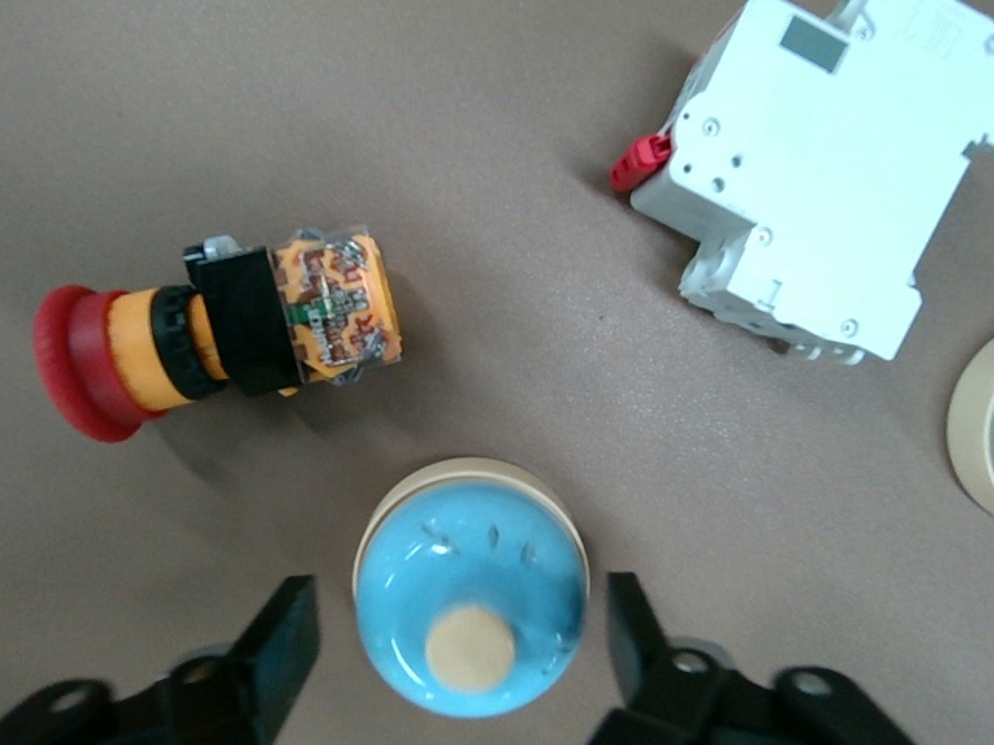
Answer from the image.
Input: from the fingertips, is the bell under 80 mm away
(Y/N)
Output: Y
